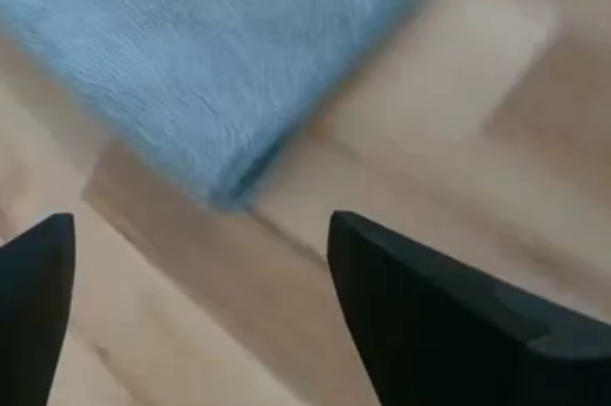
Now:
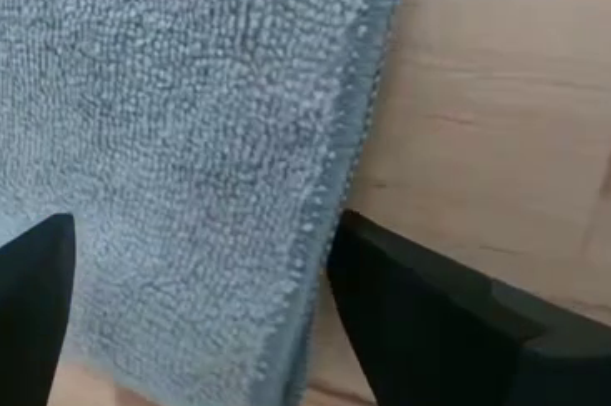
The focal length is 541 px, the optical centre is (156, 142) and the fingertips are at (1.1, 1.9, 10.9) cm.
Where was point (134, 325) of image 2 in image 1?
[168, 105]
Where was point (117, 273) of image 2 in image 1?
[171, 72]
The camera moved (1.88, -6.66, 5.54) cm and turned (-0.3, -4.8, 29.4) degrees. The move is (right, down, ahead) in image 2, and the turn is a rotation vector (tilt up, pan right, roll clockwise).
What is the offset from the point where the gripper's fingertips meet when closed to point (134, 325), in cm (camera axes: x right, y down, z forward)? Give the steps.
Match in image 1: (168, 105)
Lens distortion: small
With the camera's turn undone = (168, 105) rotated by (0.3, 4.8, -29.4) degrees = (191, 90)
Disparity in y = 90 - 325 = -235 px
Pixels from centre = 90 - 142 = -52 px
Depth = (focal length · move down - pixels from centre · move ahead) / disparity = (541 · (-6.66) - (-52) · 5.54) / (-235) = (-3603.06 - (-288.08)) / (-235) = -3314.98 / (-235) = 14.1 cm
Right of the camera = (x - centre x) · depth / focal length = (134 - 156) · 14.1 / 541 = -0.6 cm
Down from the camera = (y - centre y) · depth / focal length = (325 - 142) · 14.1 / 541 = 4.8 cm
Offset = (right, down, depth) - fingertips = (-0.6, 4.8, 14.1) - (1.1, 1.9, 10.9) = (-1.7, 2.9, 3.2) cm
Between the fingers? no
